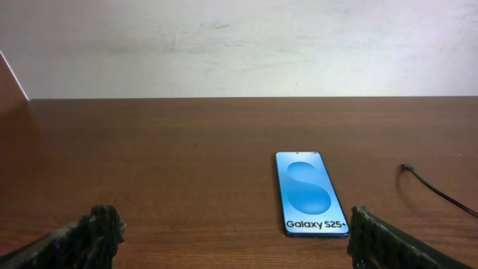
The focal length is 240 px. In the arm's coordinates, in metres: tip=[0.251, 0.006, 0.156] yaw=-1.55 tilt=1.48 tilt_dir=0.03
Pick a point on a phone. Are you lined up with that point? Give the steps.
Phone: pixel (314, 217)
Spot straight below the gripper: below the picture
Error right in the picture: about 0.087 m
Error up in the picture: about 0.138 m
Picture right, in the arm's axes = (cos(yaw), sin(yaw)) = (cos(-1.55), sin(-1.55)) = (0.021, -1.000)
Picture up, in the arm's axes = (-sin(yaw), cos(yaw)) = (1.000, 0.021)
Move = error right * picture right + error up * picture up = 0.087 * (0.021, -1.000) + 0.138 * (1.000, 0.021) = (0.140, -0.084) m
Goal = tip + move = (0.251, 0.006) + (0.140, -0.084) = (0.391, -0.078) m
Distance to move = sqrt(0.140^2 + (-0.084)^2) = 0.163 m
Lined up (within 0.02 m)? 0.163 >= 0.02, so no
